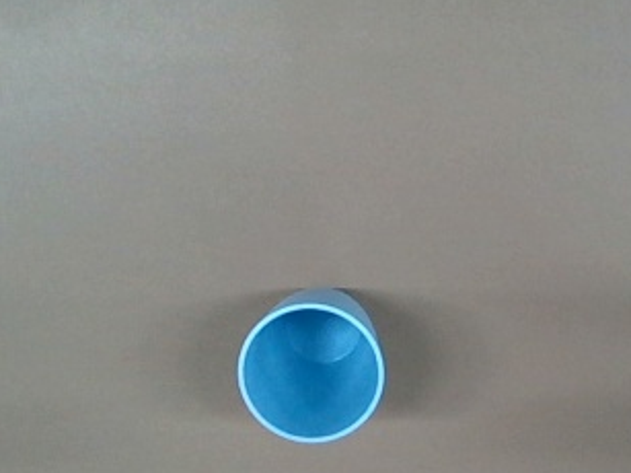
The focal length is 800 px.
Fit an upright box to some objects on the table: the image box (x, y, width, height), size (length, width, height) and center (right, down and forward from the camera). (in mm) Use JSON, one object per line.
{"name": "blue cup", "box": [238, 288, 146, 156], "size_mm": [86, 74, 98], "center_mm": [-1, 67, 484]}

